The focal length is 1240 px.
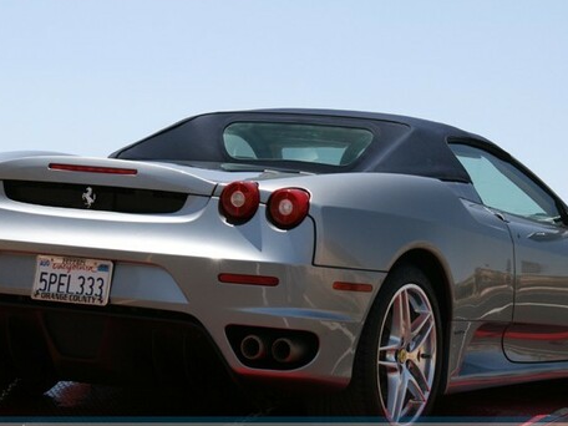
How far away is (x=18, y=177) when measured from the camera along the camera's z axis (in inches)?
179

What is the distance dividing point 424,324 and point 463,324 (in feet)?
1.15

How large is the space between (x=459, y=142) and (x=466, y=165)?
0.14 metres

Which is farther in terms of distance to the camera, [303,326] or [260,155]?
[260,155]

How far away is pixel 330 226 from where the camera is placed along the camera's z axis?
4.18 meters

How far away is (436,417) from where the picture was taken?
484cm

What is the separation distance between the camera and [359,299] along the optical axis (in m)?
4.22

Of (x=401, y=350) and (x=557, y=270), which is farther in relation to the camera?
(x=557, y=270)

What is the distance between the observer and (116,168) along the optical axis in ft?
14.3

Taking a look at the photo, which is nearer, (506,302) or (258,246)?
(258,246)

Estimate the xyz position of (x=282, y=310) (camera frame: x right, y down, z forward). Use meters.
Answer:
(-0.01, 0.32, 4.08)

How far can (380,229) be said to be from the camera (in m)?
4.36

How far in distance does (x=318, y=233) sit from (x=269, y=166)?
2.96ft

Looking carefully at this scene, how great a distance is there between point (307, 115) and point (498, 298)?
1.19 metres

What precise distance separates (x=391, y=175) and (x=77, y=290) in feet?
4.22

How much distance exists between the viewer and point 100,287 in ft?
13.7

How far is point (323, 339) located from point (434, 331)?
0.70m

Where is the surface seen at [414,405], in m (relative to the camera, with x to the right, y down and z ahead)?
(0.48, 0.72, 4.63)

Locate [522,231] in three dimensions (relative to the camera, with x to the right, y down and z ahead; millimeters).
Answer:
(1069, 81, 5564)

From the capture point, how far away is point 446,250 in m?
4.74

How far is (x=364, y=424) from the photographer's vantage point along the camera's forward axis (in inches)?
169
